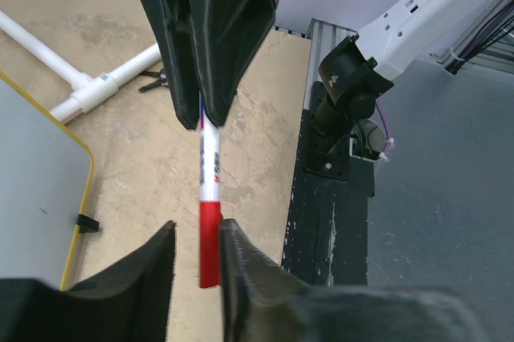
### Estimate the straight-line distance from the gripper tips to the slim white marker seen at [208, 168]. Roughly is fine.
About 0.03 m.

